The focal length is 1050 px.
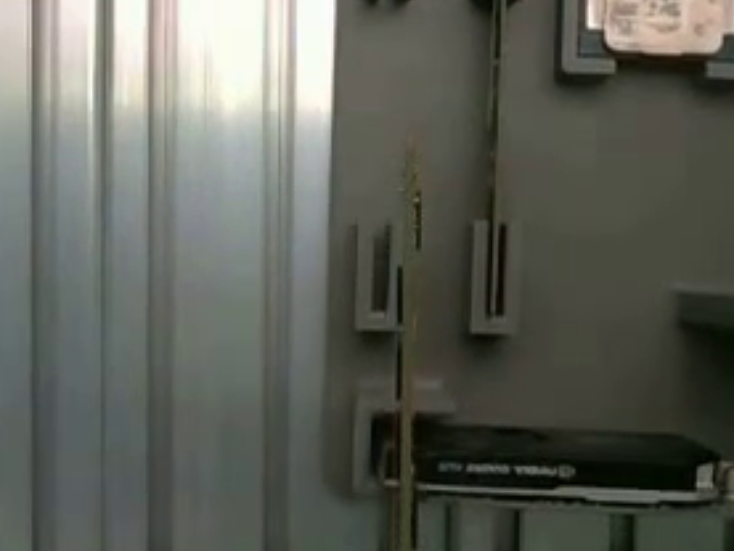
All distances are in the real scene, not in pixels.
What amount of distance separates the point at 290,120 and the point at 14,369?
0.414 ft

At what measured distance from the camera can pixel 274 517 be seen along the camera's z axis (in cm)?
35.4

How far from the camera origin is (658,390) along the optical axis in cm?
35.1

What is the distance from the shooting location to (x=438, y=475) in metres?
0.28

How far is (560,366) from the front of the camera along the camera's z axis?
1.146ft

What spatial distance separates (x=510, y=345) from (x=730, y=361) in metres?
0.07

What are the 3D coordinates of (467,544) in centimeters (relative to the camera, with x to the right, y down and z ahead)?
(3.4, 9.3, 35.8)

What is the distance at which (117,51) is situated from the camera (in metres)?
0.35

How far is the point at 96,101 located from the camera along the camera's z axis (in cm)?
35.2

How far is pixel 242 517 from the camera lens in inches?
13.91

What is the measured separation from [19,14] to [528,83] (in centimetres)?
17.3

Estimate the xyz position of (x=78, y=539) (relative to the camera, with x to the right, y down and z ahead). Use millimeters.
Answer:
(-99, 90, 351)

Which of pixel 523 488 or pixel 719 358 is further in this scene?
pixel 719 358

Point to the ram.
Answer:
(409,340)

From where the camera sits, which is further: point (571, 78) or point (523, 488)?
point (571, 78)

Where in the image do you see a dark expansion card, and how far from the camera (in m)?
[557, 464], 0.279 m

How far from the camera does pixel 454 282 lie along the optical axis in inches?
13.67

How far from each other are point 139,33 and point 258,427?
0.458 ft
